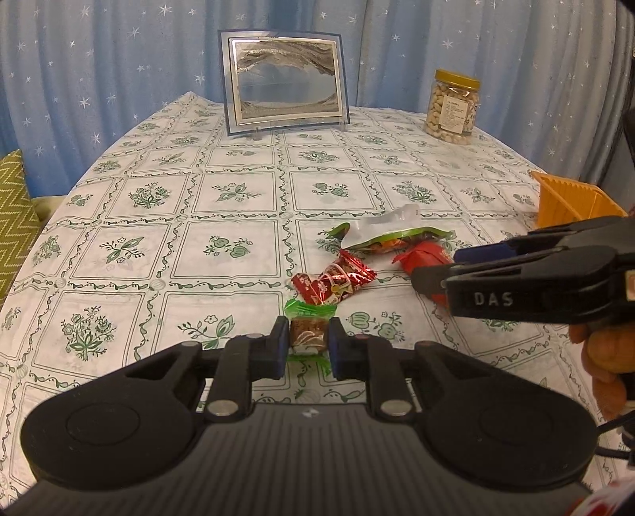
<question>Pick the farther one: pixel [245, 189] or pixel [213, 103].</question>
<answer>pixel [213, 103]</answer>
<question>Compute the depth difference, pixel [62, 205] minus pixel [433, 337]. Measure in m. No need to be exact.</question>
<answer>0.09 meters</answer>
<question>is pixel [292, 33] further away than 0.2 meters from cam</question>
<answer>yes</answer>
